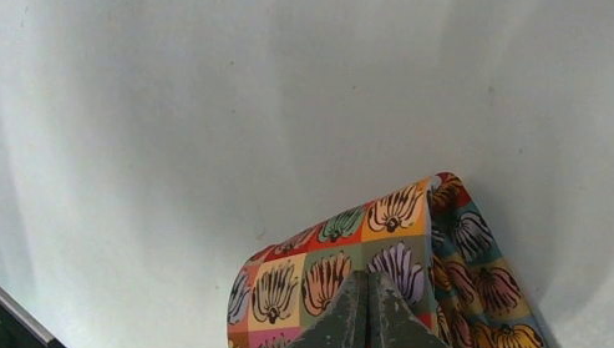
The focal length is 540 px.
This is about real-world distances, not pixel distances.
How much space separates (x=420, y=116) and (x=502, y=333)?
7.8 centimetres

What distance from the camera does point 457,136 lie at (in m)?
0.166

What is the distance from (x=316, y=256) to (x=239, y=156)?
85 mm

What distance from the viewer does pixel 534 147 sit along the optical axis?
0.151m

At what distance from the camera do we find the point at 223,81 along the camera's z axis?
0.224m

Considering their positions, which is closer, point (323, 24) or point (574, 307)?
point (574, 307)

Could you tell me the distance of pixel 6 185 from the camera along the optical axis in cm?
39.3

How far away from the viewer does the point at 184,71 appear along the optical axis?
0.776 ft

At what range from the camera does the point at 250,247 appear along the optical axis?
9.87 inches

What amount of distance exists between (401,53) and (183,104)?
4.40 inches

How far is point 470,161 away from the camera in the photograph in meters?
0.166

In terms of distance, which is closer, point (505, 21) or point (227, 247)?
point (505, 21)

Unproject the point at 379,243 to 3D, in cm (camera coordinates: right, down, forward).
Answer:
(2.1, 2.0, 15.0)

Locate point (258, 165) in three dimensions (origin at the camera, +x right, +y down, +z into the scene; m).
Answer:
(-0.019, -0.003, 0.228)

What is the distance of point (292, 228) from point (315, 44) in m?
0.079

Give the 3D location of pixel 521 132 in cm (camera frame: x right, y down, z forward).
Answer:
(6.3, -1.2, 15.3)

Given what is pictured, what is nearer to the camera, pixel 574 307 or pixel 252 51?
pixel 574 307

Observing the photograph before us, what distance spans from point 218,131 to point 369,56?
0.278 feet

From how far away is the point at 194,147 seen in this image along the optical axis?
251 mm

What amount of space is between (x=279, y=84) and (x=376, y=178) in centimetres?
5.1

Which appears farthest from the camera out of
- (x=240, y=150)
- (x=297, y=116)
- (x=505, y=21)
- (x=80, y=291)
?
(x=80, y=291)

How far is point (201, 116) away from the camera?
240mm

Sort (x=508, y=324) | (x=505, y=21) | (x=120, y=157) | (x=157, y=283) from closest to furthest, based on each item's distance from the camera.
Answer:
(x=505, y=21), (x=508, y=324), (x=120, y=157), (x=157, y=283)
